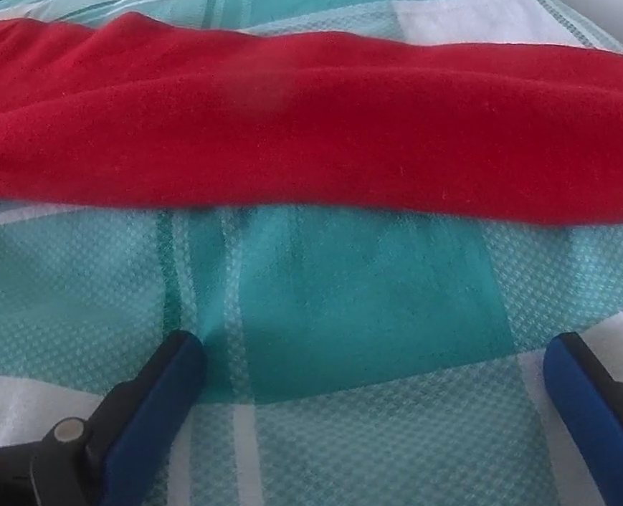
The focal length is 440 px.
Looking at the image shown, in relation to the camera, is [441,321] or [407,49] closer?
[441,321]

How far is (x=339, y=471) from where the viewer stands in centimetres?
8.6

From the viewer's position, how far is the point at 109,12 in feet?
0.776

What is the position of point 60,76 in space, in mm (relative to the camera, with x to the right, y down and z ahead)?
(-125, -81, 177)

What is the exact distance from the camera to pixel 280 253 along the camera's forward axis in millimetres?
123

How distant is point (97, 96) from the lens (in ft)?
0.458

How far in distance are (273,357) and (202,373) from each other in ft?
0.060

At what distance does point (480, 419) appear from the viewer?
3.59 inches

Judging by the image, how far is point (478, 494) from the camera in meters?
0.078

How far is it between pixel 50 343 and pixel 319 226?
0.086 metres

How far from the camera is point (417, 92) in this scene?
4.51 inches

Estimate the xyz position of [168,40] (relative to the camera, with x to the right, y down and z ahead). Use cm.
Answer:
(-7.0, -9.6, 18.2)

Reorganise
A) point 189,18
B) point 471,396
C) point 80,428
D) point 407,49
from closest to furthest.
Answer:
1. point 80,428
2. point 471,396
3. point 407,49
4. point 189,18

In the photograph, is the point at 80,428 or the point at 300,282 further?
the point at 300,282

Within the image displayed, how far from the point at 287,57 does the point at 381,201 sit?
0.247ft

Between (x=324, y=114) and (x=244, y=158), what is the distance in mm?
27

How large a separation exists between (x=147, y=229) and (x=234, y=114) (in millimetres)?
44

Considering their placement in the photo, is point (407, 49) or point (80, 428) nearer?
point (80, 428)

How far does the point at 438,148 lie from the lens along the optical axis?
0.383ft

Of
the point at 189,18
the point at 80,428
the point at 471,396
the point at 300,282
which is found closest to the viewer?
the point at 80,428

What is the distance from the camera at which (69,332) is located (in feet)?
0.364

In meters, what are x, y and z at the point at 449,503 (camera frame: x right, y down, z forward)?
(0.026, 0.053, 0.078)

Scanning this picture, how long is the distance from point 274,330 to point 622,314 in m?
0.094
